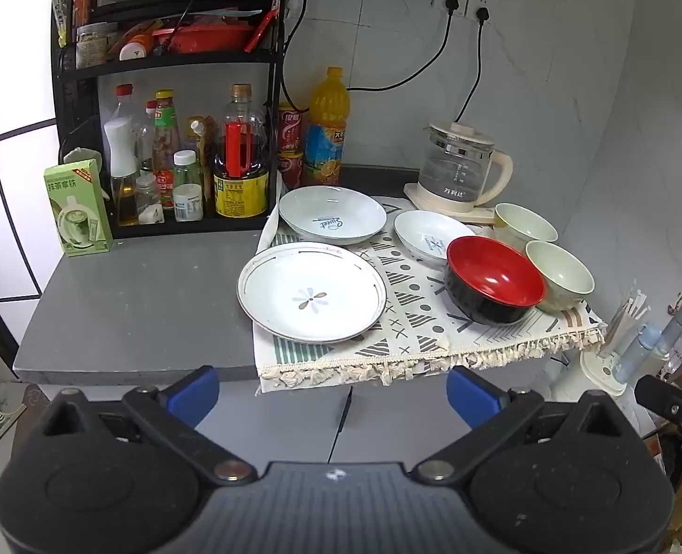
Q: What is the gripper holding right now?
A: Nothing
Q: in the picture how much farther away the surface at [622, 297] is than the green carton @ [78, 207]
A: Around 47.4cm
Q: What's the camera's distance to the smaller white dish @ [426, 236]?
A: Around 64.6cm
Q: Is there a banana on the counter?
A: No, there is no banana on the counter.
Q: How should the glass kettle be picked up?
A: Gently, by its handle
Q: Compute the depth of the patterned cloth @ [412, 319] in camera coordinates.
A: Around 47.0cm
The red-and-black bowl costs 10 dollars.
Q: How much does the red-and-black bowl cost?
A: The red-and-black bowl costs 10 dollars.
